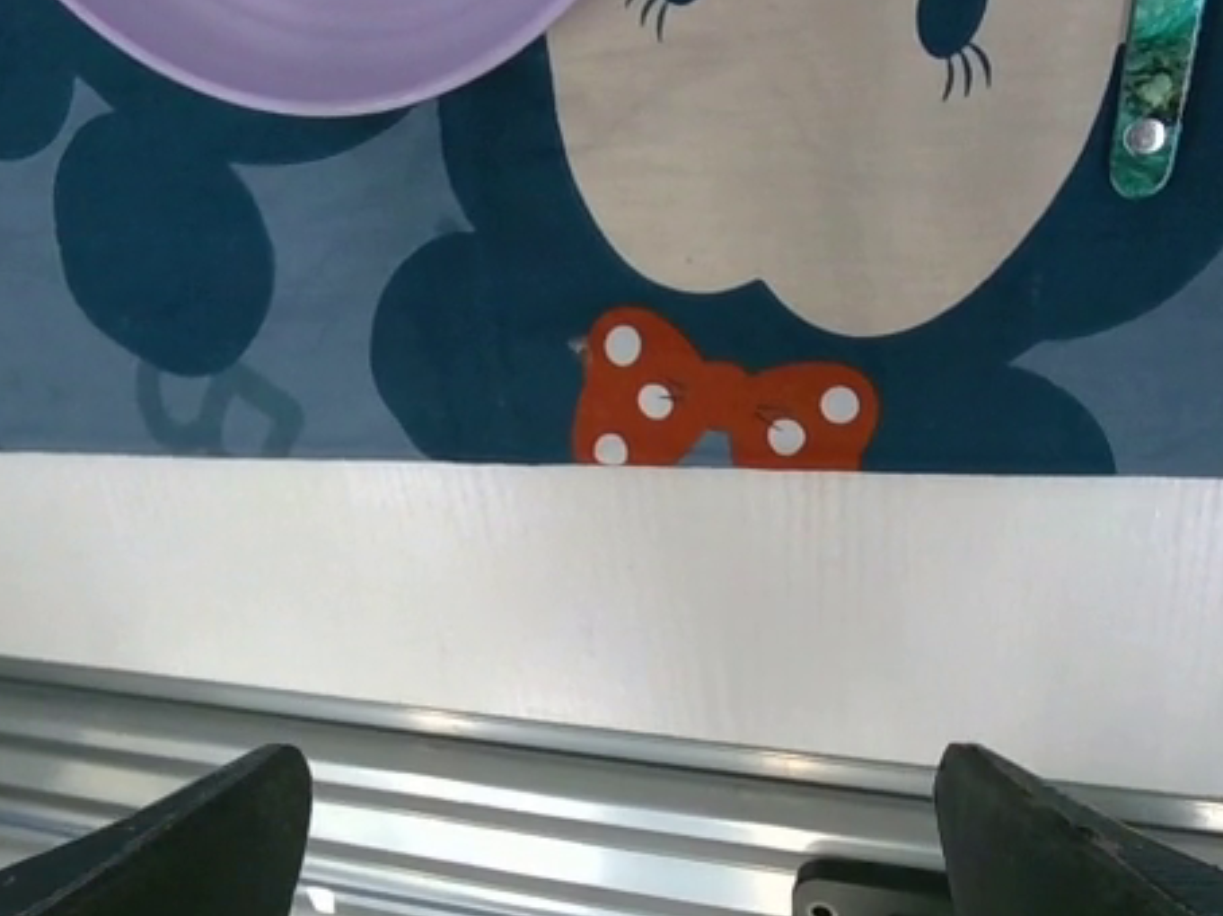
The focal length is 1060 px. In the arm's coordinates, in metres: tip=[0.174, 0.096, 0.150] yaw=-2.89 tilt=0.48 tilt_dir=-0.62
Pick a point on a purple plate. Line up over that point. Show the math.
Purple plate: pixel (289, 36)
Going straight down, the gripper lands at: (800, 438)
Gap right in the image ~ -0.122 m
Gap up in the image ~ 0.087 m
Image right, in the arm's axes = (cos(yaw), sin(yaw)) = (cos(-2.89), sin(-2.89)) = (-0.969, -0.249)
Image up, in the arm's axes = (-sin(yaw), cos(yaw)) = (0.249, -0.969)
Move = gap right * image right + gap up * image up = -0.122 * (-0.969, -0.249) + 0.087 * (0.249, -0.969) = (0.140, -0.054) m
Goal = tip + move = (0.174, 0.096) + (0.140, -0.054) = (0.314, 0.042) m
Length of the move = sqrt(0.140**2 + (-0.054)**2) = 0.150 m
Already lined up (within 0.02 m)? 0.150 >= 0.02, so no
